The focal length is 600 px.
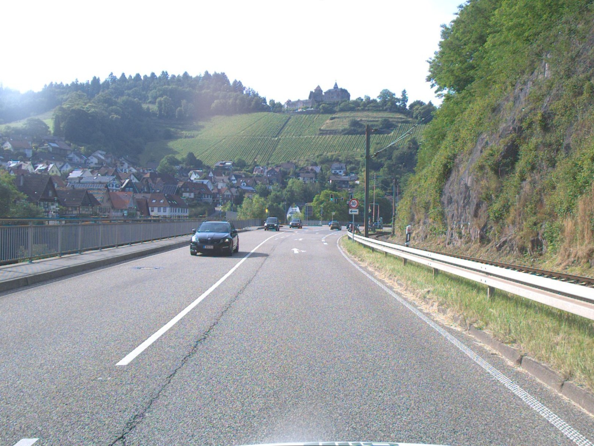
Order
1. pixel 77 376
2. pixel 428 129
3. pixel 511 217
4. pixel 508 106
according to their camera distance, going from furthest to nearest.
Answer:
pixel 428 129 > pixel 508 106 > pixel 511 217 > pixel 77 376

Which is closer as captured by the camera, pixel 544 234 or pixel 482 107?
pixel 544 234

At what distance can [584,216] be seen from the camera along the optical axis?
74.7 ft

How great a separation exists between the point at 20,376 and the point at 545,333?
17.9ft

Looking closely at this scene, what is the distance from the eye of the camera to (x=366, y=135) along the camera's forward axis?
38.6m

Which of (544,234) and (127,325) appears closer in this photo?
(127,325)

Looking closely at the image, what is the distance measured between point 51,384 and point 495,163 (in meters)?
31.0

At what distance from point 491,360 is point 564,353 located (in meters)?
1.07

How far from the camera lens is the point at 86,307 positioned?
1079 cm

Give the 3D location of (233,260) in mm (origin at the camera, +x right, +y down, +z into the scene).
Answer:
(-2464, 1384, 23556)

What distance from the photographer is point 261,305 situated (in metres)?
11.1

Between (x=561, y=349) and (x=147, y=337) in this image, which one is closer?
(x=561, y=349)

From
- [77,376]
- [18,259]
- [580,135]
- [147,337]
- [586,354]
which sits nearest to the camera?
[586,354]

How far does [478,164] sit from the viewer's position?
35967 millimetres

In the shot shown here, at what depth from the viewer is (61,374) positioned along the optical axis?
20.0ft

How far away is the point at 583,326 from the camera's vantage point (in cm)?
729

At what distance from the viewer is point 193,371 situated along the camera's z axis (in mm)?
6205

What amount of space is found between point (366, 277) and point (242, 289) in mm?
4199

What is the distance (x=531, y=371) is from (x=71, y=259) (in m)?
16.7

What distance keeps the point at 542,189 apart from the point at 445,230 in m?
16.2

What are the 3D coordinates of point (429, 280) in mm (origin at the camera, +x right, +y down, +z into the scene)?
(2821, 1158, 12654)

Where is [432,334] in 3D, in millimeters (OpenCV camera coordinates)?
(1890, 1472, 8285)

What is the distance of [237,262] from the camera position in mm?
22542
